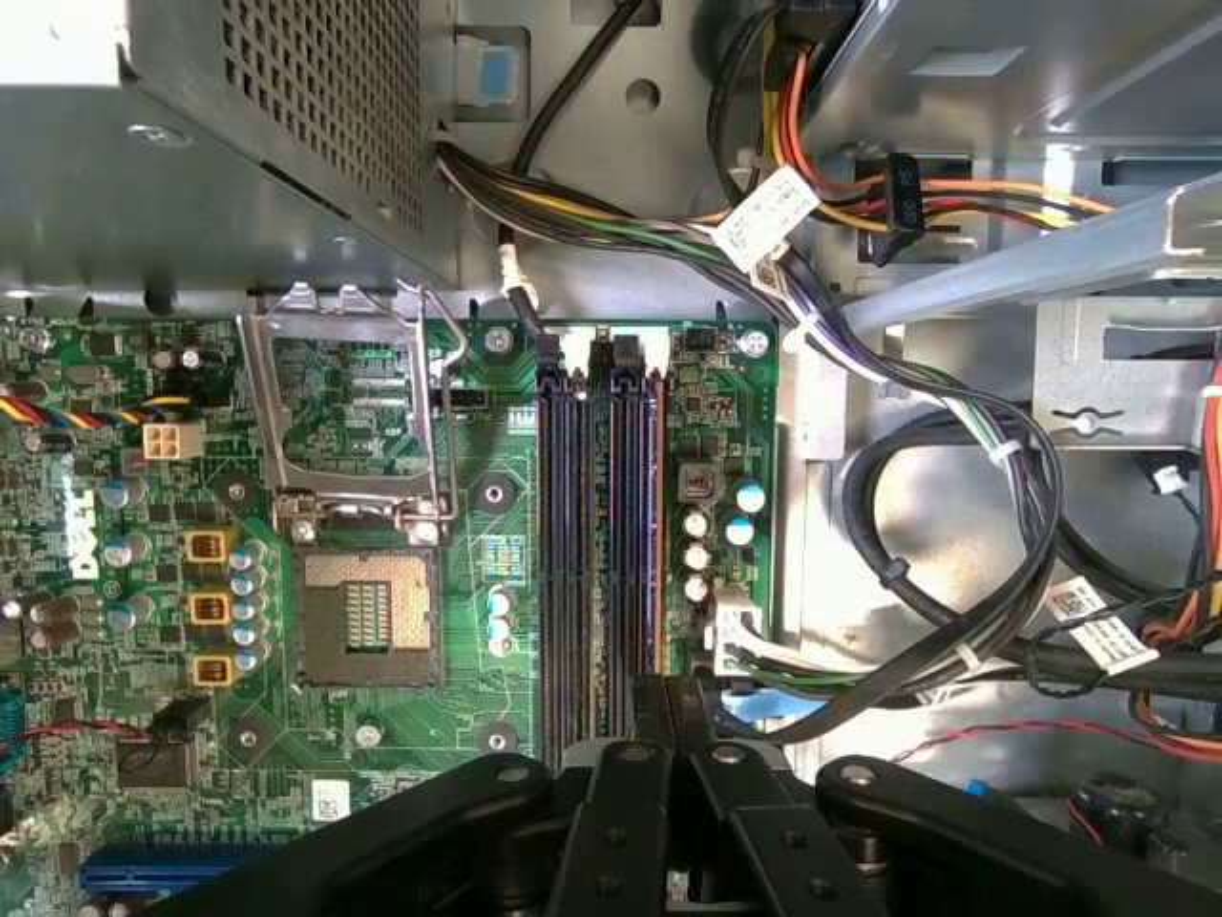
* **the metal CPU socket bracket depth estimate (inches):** 8.5
